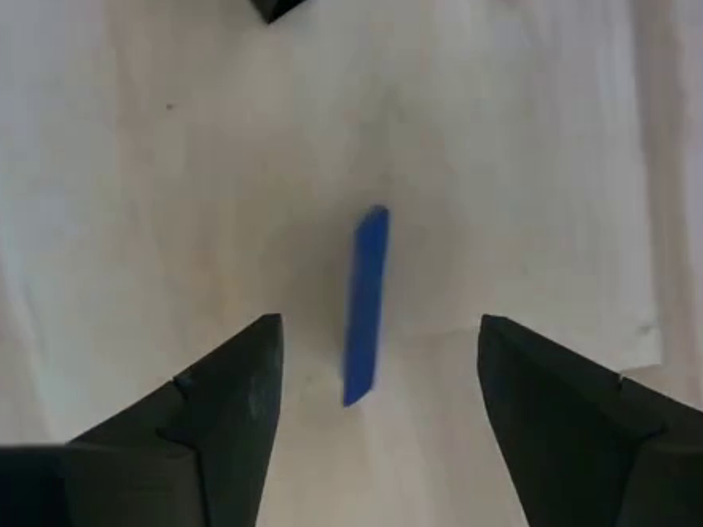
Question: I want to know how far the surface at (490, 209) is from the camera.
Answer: That's 13.9 cm.

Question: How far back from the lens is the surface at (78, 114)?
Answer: Estimated at 13.3 cm.

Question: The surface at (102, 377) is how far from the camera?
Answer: 14.5 cm, roughly.

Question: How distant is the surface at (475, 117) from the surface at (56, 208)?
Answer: About 11.6 cm apart.

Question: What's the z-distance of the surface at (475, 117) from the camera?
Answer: Roughly 13.5 cm from the viewpoint.

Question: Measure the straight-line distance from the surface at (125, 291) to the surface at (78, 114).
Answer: My estimate is 4.9 cm.

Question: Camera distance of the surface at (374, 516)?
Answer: It's roughly 15.3 cm from the lens.

